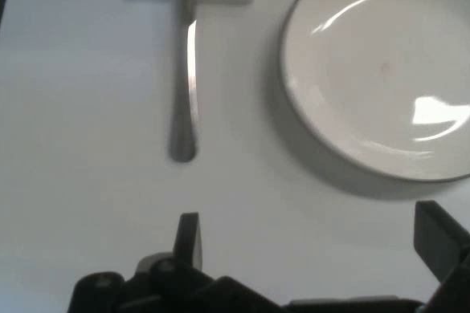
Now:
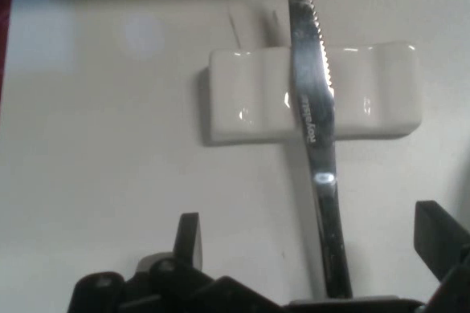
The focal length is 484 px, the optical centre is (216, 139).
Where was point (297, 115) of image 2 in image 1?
out of view
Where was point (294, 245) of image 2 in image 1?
[169, 60]
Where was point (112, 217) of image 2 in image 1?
[67, 35]
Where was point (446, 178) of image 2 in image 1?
[268, 30]
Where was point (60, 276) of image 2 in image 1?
[33, 64]
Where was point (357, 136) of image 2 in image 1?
[218, 0]
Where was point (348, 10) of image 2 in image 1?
out of view
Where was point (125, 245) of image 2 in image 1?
[72, 51]
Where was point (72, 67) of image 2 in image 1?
out of view
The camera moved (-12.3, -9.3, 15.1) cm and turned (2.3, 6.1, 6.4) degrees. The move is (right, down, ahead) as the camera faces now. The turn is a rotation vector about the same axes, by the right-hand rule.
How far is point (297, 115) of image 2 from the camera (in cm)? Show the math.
Match in image 1: out of view, so can't triangulate
Depth by eye: about 23.6 cm
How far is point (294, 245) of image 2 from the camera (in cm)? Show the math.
Match in image 1: (169, 60)
Lens distortion: small
Corrected for the turn = (169, 60) rotated by (-2.3, -6.1, -6.4) degrees = (109, 87)
Shift in x = 109 - 294 = -185 px
Pixels from centre = 109 - 216 = -107 px
Depth = (focal length * move right - pixels from centre * move ahead) / shift = (484 * (-12.3) - (-107) * 15.1) / (-185) = (-5953.2 - (-1615.7)) / (-185) = -4337.5 / (-185) = 23.4 cm
